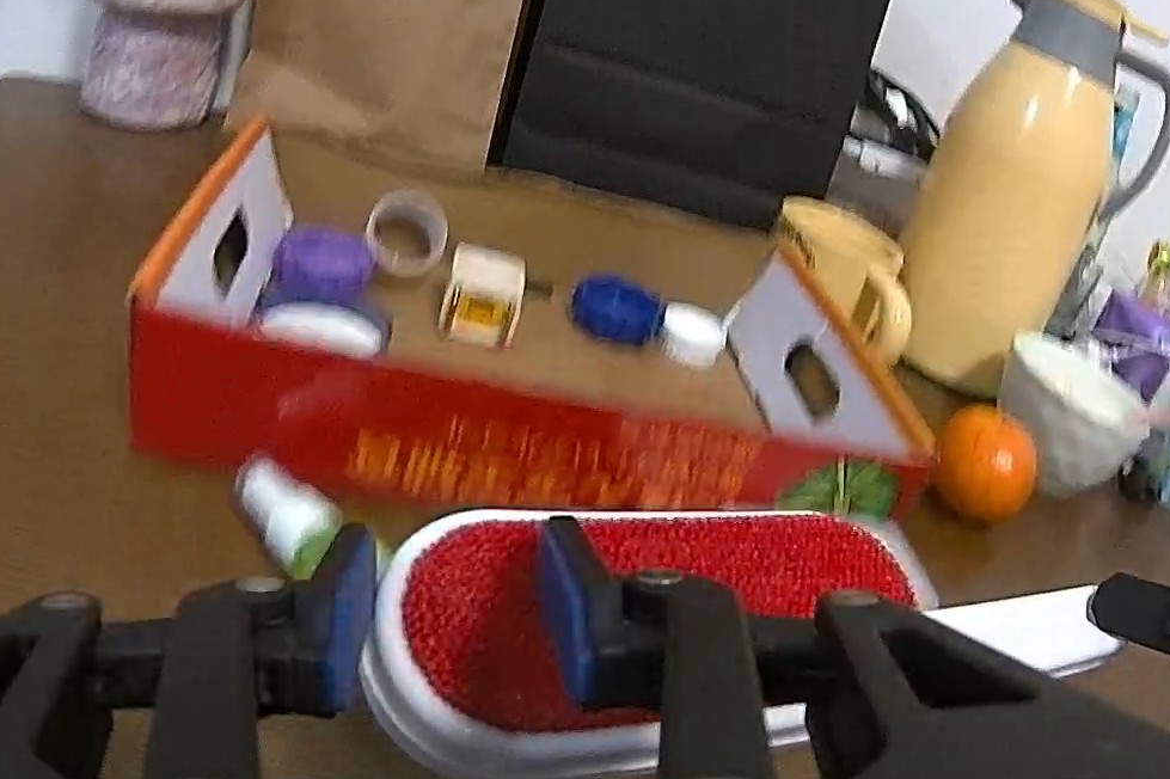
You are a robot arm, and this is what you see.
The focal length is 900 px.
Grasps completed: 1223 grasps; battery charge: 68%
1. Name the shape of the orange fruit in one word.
Round
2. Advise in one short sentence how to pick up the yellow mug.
Grip it gently by its handle and keep it upright.
3. How broad is the item at [483, 300]? A rough figure will do.
Around 41 millimeters, I'd say.
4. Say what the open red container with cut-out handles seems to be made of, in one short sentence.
It seems to be made of cardboard.
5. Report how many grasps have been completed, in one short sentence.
1223 grasps have been completed.
